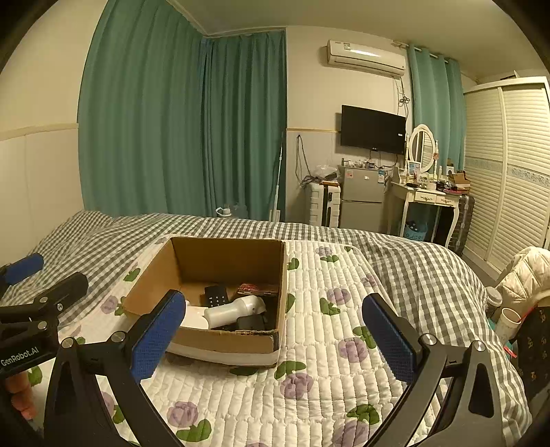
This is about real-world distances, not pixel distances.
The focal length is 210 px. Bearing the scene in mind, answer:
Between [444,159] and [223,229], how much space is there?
8.150 ft

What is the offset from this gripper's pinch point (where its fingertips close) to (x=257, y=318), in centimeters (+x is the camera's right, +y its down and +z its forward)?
(-2.8, 9.8, 17.6)

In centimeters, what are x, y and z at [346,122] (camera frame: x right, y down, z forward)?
(71.2, -108.2, 183.9)

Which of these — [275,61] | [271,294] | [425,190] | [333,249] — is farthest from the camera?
[275,61]

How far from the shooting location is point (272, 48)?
1.712 metres

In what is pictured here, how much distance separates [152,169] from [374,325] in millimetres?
1644

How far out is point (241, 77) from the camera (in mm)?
1875

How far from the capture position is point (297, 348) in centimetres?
27.9

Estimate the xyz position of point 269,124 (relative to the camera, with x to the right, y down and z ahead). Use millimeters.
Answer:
(-57, -1119, 2040)

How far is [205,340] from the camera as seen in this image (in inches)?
8.48

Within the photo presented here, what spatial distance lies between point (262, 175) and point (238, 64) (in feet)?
4.541

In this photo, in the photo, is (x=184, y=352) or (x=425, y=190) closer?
(x=184, y=352)

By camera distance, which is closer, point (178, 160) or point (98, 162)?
point (98, 162)

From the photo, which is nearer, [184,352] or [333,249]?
[184,352]

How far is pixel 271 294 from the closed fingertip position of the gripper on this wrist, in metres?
0.234

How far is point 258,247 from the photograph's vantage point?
37.2cm

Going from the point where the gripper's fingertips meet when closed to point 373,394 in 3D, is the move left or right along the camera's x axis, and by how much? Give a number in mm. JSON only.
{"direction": "right", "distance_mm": 114}

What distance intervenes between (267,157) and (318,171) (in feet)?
1.995

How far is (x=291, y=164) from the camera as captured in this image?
6.978ft

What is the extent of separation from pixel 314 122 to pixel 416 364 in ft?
7.387

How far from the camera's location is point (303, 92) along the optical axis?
185.9 cm

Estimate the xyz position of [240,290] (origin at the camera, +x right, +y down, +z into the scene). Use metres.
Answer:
(-0.060, 0.102, 0.352)

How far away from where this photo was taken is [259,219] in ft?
7.864

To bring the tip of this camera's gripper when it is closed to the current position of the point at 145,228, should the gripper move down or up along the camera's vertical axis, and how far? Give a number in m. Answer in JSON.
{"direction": "up", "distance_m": 0.043}

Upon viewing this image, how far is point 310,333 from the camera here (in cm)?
30.2

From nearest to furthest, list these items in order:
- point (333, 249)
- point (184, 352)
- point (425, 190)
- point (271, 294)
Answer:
point (184, 352), point (271, 294), point (333, 249), point (425, 190)

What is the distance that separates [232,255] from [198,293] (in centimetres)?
10.7
